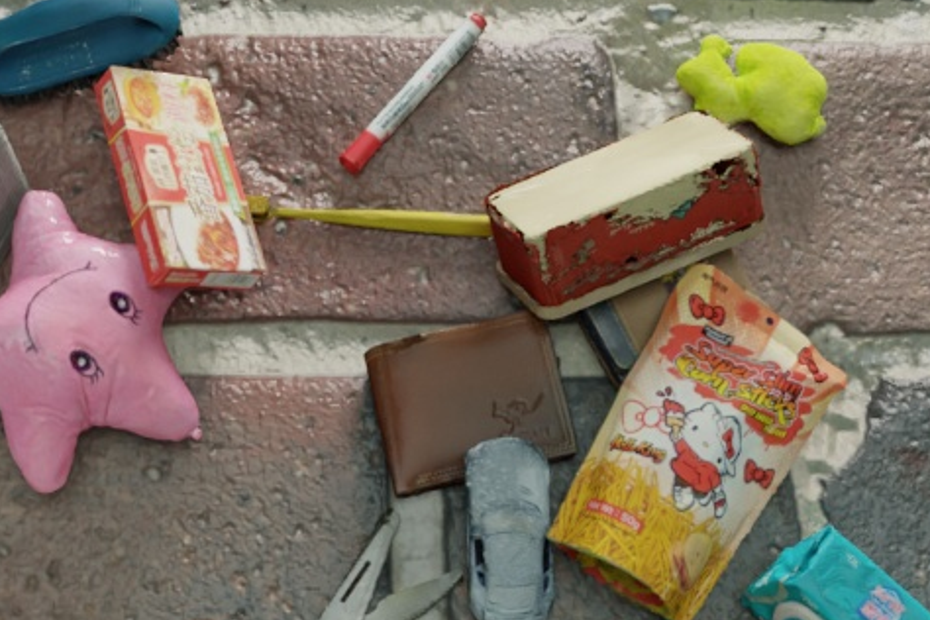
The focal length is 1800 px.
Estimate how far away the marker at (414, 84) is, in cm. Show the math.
Opposite edges: (485, 14), (345, 169)
Real span across the view ≈ 14.1 cm
Span in pixels = √((485 − 345)² + (169 − 14)²) = 209 px
Distance from the camera = focal length × real span / span in pixels = 1800 × 14.1 / 209 = 121.4 cm
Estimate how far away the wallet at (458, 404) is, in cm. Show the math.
Opposite edges: (377, 423), (561, 379)
Real span across the view ≈ 12.1 cm
Span in pixels = √((561 − 377)² + (423 − 379)²) = 189 px
Distance from the camera = focal length × real span / span in pixels = 1800 × 12.1 / 189 = 115.2 cm
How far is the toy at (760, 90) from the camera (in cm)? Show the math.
Opposite edges: (676, 69), (825, 126)
Real span across the view ≈ 11.0 cm
Span in pixels = √((825 − 676)² + (126 − 69)²) = 160 px
Distance from the camera = focal length × real span / span in pixels = 1800 × 11.0 / 160 = 123.8 cm
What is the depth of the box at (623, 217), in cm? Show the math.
Opposite edges: (498, 265), (757, 157)
Real span across the view ≈ 18.1 cm
Span in pixels = √((757 − 498)² + (265 − 157)²) = 281 px
Distance from the camera = focal length × real span / span in pixels = 1800 × 18.1 / 281 = 115.9 cm
